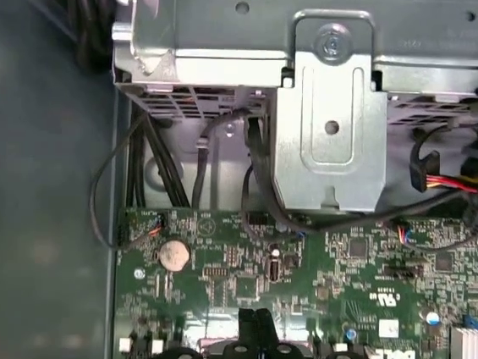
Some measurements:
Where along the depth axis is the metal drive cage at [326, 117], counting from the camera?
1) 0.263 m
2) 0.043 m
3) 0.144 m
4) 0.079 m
3
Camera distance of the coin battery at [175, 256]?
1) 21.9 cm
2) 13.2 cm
1
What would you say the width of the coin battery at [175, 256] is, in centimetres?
2.1 cm
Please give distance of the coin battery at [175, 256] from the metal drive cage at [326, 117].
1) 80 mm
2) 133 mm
2
